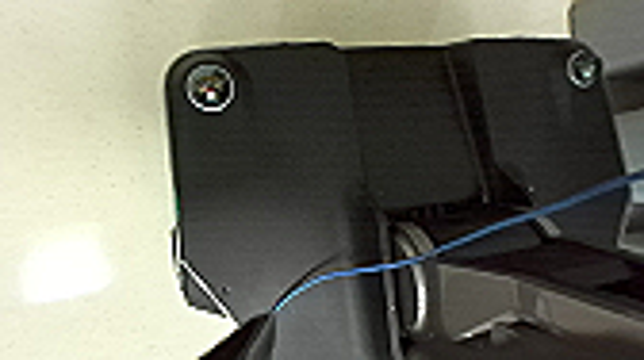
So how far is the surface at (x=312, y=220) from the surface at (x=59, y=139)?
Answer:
53.8 centimeters
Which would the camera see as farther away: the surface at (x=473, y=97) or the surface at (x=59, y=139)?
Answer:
The surface at (x=59, y=139)
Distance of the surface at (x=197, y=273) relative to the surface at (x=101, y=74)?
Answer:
49.1 centimeters
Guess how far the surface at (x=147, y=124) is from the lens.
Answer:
66.7 centimeters
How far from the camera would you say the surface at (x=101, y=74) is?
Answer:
65.3 centimeters
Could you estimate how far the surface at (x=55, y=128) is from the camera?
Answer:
63.8 centimeters
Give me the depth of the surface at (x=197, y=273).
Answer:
38.3 centimeters
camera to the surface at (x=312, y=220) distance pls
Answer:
40.7 centimeters
